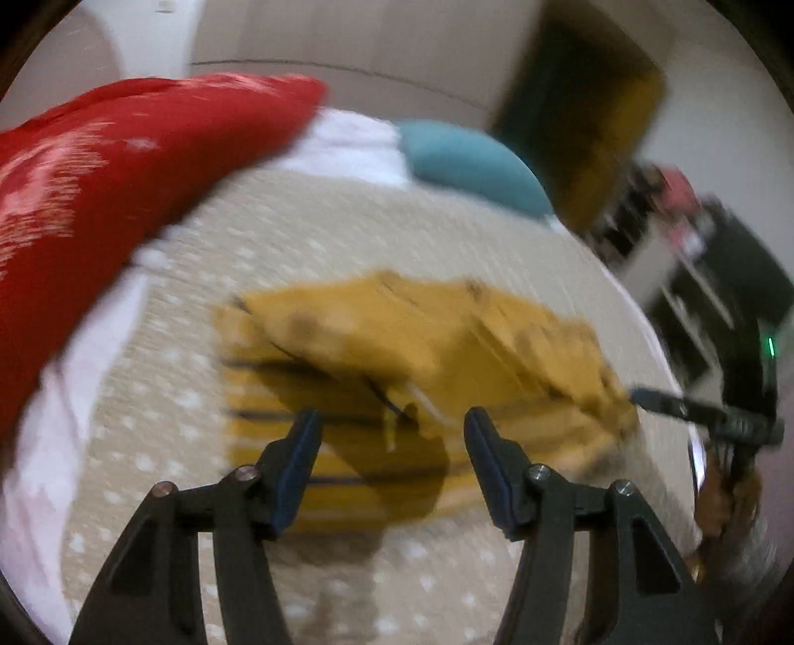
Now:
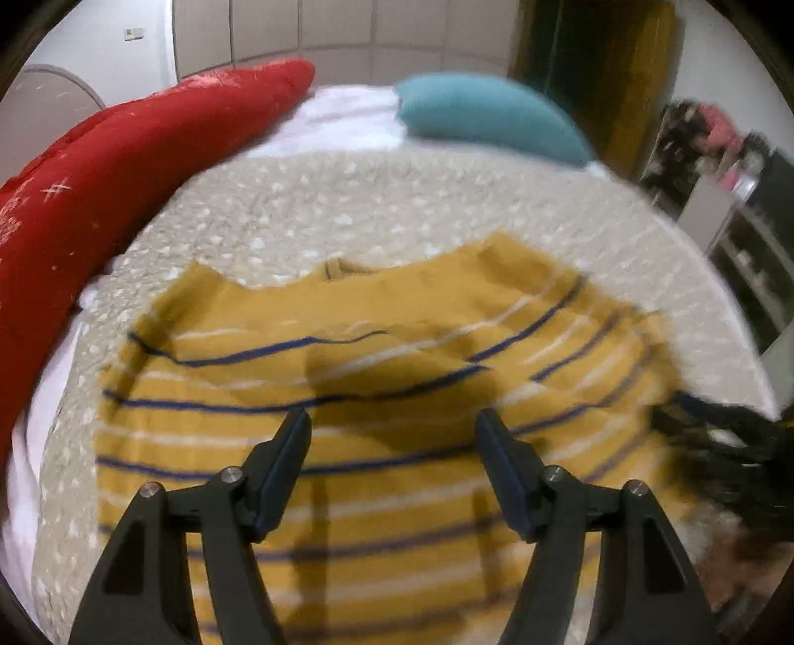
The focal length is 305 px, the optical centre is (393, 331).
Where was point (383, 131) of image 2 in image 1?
[391, 168]
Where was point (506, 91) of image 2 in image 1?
[492, 148]
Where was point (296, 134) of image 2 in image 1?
[315, 154]
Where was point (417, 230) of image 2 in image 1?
[429, 259]
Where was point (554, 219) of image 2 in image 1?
[519, 262]
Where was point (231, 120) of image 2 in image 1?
[272, 131]
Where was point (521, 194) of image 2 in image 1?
[498, 241]
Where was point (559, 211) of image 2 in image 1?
[524, 256]
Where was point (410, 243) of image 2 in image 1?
[426, 268]
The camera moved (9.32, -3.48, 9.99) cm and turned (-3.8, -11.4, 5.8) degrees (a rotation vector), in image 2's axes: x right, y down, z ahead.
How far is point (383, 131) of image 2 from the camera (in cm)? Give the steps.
Same point in image 1: (391, 168)
Lens distortion: too large to triangulate
Estimated depth: about 51.3 cm
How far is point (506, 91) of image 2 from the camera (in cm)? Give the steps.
Same point in image 1: (492, 148)
Lens distortion: too large to triangulate
Estimated depth: about 43.1 cm
